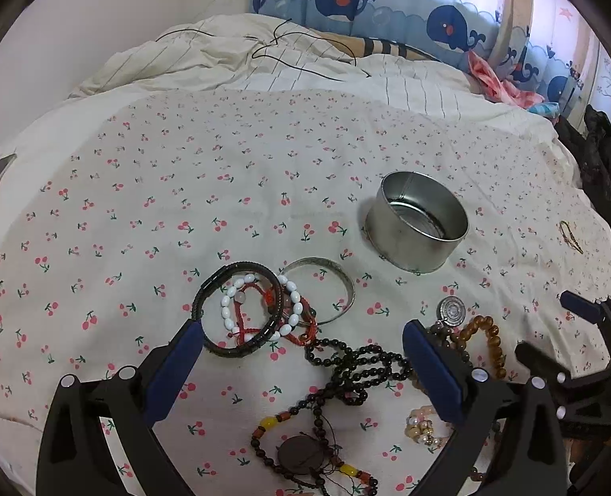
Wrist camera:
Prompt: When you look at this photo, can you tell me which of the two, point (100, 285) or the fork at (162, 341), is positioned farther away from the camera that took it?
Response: No fork in view

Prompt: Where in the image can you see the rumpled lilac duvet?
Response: Not in view

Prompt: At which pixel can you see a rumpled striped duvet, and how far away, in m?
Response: (263, 60), 0.550 meters

